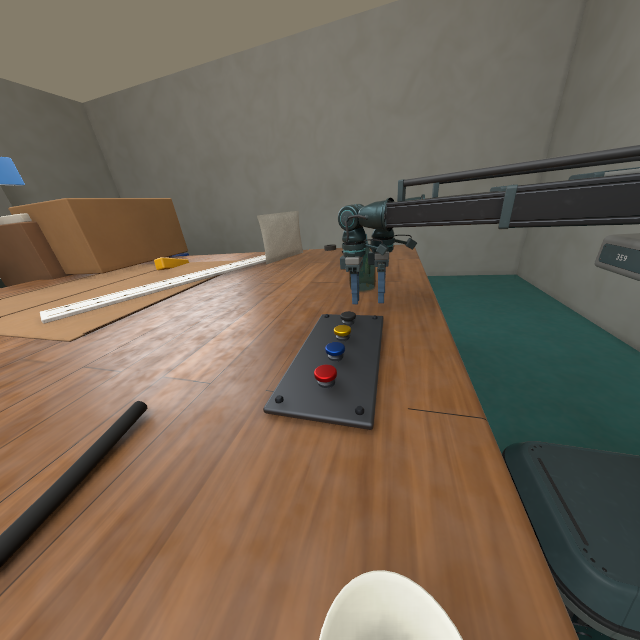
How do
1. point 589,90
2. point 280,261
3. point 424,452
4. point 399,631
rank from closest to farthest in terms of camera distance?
point 399,631
point 424,452
point 280,261
point 589,90

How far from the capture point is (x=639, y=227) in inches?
66.62

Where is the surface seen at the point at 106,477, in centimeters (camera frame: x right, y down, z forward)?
(-32.1, 23.7, 36.1)

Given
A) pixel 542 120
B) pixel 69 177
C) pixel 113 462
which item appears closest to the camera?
pixel 113 462

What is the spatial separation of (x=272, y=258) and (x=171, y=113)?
12.468 ft

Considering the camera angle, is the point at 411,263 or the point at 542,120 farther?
the point at 542,120

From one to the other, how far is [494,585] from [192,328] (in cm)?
87.7

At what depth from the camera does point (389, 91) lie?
2.879m

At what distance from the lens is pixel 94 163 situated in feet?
13.492

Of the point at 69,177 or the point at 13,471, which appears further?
the point at 69,177

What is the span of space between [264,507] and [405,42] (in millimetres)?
4198

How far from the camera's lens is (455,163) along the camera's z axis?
3006mm

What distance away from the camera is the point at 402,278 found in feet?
3.640

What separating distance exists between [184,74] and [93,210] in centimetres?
299.4

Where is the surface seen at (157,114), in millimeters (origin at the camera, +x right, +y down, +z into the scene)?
(-2497, -3158, 3696)

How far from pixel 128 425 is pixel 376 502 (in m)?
0.432

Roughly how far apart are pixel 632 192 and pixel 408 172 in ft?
11.163

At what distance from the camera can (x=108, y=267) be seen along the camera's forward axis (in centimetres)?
198.0

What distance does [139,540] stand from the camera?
28.5 centimetres

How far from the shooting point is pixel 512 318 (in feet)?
7.380

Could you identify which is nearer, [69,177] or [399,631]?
[399,631]

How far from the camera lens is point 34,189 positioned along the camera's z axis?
11.278 ft

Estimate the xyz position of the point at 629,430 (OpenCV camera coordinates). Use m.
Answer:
(1.495, 0.534, 1.162)
